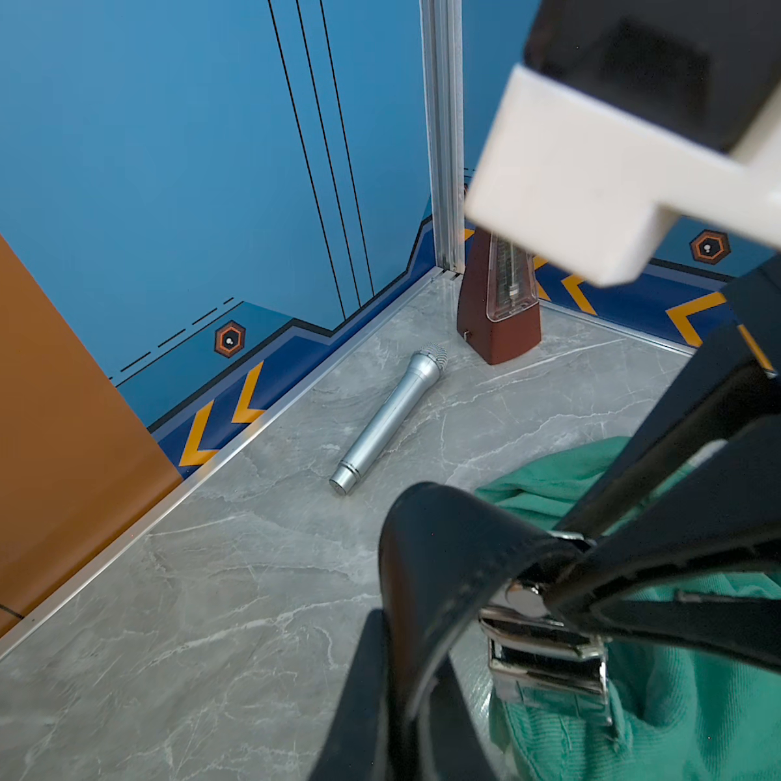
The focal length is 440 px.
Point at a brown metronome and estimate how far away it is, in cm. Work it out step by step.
Pixel: (496, 315)
Edges: (459, 296), (537, 296)
Span in pixels = 537 - 459 = 78 px
Real span: about 10.8 cm
Distance = focal length * real span / span in pixels = 440 * 10.8 / 78 = 60.9 cm
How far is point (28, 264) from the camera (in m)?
0.378
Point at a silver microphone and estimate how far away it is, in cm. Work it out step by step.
Pixel: (427, 362)
Edges: (340, 492), (440, 346)
Span in pixels = sqrt((440 - 340)^2 + (492 - 346)^2) = 177 px
Real span: about 22.9 cm
Distance = focal length * real span / span in pixels = 440 * 22.9 / 177 = 56.9 cm
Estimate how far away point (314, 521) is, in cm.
49.5
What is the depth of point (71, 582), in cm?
47.9
